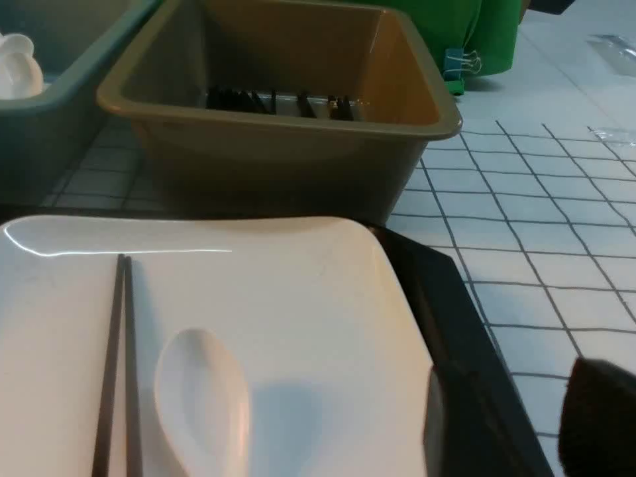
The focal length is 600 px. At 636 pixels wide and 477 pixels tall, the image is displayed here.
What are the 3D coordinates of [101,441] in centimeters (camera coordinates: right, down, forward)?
(-9.3, 8.7, 25.6)

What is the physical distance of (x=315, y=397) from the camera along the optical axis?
28.5 cm

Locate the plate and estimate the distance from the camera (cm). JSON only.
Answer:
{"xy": [277, 292], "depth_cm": 34.6}

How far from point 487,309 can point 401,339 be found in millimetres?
80

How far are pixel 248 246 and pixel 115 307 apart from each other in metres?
0.090

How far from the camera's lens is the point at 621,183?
0.529 m

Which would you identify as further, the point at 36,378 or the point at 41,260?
the point at 41,260

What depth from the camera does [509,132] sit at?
1.967 ft

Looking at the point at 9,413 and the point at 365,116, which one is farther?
the point at 365,116

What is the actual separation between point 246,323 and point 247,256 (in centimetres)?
5.8

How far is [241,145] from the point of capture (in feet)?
1.224

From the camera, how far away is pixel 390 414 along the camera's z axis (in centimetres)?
28.0

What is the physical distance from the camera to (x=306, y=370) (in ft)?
0.978

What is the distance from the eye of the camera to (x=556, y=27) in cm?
93.6

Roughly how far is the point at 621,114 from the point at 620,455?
65.4cm

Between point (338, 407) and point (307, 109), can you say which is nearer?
point (338, 407)

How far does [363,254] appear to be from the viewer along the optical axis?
37.5cm

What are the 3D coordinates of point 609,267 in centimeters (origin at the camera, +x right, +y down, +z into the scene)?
(20.1, 2.0, 42.1)
